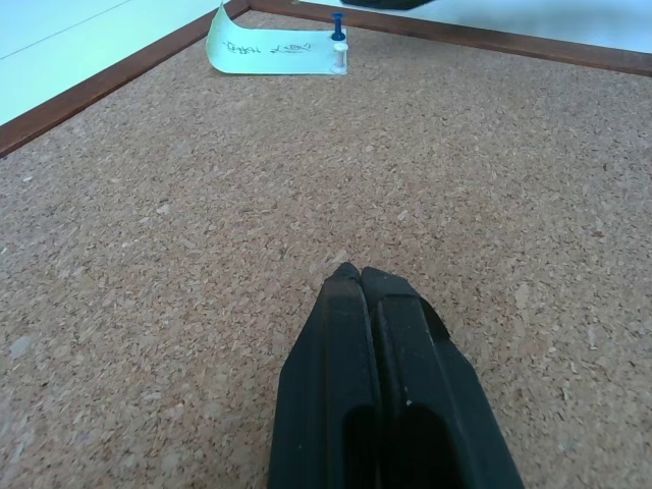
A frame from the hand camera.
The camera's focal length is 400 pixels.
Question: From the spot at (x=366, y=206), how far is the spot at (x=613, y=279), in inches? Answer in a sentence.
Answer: From the spot at (x=366, y=206) to the spot at (x=613, y=279) it is 2.9in.

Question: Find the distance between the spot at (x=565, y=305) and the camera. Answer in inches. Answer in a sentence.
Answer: The spot at (x=565, y=305) sits 4.2in from the camera.

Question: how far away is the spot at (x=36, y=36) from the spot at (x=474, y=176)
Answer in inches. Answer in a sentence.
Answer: The actual distance between the spot at (x=474, y=176) and the spot at (x=36, y=36) is close to 11.2in.

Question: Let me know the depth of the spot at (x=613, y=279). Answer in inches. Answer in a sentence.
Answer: From the lens, the spot at (x=613, y=279) is about 4.3in away.

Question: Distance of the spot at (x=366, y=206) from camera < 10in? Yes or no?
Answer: Yes.

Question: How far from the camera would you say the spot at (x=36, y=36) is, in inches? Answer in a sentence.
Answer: Measured from the camera, the spot at (x=36, y=36) is 9.9in away.

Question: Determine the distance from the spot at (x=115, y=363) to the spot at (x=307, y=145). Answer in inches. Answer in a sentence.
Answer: A straight line from the spot at (x=115, y=363) to the spot at (x=307, y=145) would be 3.9in long.

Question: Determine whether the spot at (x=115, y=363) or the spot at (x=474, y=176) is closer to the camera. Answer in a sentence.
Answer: Comparing how far the spot at (x=115, y=363) and the spot at (x=474, y=176) are from the camera, the nearer is the spot at (x=115, y=363).

